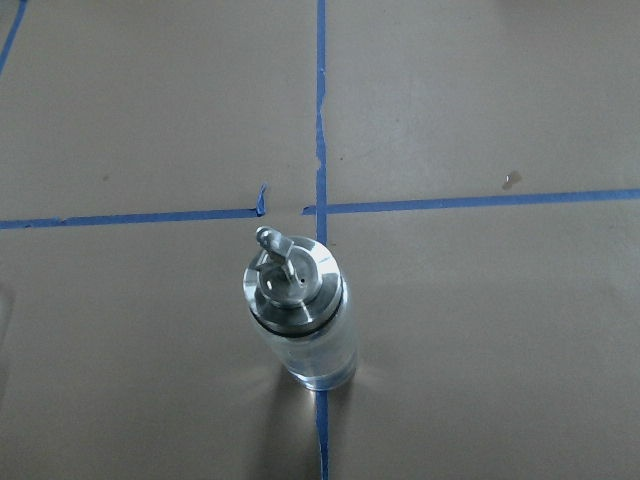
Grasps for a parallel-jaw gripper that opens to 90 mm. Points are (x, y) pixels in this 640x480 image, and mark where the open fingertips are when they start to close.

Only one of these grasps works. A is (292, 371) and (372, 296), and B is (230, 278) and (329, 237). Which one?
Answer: B

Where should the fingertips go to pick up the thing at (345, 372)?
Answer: [[234, 300], [326, 225]]

